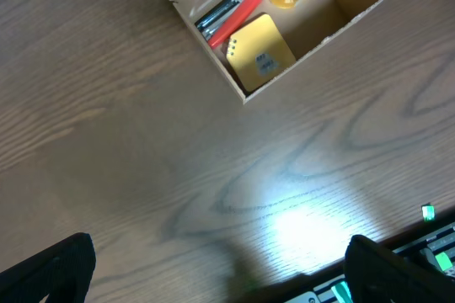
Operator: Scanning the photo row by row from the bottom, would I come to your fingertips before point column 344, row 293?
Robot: no
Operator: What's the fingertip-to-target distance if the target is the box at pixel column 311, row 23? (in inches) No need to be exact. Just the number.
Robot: 15
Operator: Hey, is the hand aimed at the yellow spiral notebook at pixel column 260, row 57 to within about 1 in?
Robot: no
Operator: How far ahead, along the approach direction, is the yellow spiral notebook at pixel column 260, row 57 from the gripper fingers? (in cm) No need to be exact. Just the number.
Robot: 33
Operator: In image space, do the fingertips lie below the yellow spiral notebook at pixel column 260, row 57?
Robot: yes
